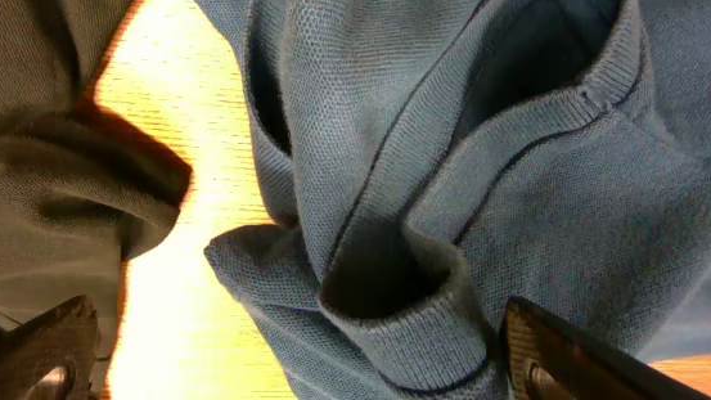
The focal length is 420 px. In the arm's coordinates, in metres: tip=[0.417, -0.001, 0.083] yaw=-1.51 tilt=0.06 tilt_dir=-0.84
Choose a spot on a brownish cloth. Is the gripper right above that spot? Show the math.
Brownish cloth: pixel (28, 200)
Where the gripper would land: (295, 253)
Error right in the picture ≈ -0.089 m
Error up in the picture ≈ 0.003 m
Picture right, in the arm's axes = (cos(yaw), sin(yaw)) = (cos(-1.51), sin(-1.51)) = (0.061, -0.998)
Picture up, in the arm's axes = (-sin(yaw), cos(yaw)) = (0.998, 0.061)
Move = error right · picture right + error up · picture up = -0.089 · (0.061, -0.998) + 0.003 · (0.998, 0.061) = (-0.002, 0.089) m
Target = tip + move = (0.417, -0.001) + (-0.002, 0.089) = (0.415, 0.088) m
Length of the move = √((-0.002)² + 0.089²) = 0.089 m
Lined up (within 0.02 m)? 0.089 ≥ 0.02, so no
